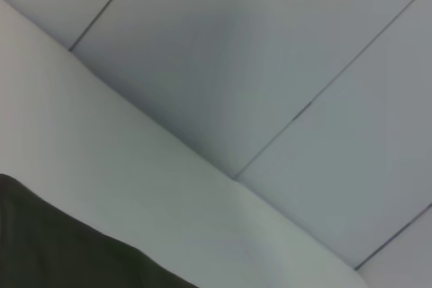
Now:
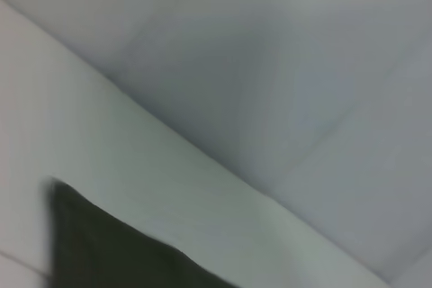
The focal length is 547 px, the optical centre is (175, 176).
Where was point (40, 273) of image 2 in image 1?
out of view
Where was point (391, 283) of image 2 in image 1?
[358, 270]
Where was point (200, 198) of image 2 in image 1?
[167, 188]
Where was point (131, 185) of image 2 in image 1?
[92, 177]
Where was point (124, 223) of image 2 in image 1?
[81, 221]
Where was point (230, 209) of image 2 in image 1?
[199, 199]
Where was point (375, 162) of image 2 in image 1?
[348, 150]
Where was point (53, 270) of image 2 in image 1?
out of view
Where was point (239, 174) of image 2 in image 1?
[211, 159]
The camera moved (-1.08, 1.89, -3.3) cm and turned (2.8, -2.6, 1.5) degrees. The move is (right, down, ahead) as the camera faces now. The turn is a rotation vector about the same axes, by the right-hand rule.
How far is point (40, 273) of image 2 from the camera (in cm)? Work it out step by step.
In image 1: out of view, so can't triangulate
Depth by eye ≈ 34.7 cm
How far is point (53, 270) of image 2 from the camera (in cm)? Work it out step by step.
In image 1: out of view, so can't triangulate
Depth by eye ≈ 35.8 cm
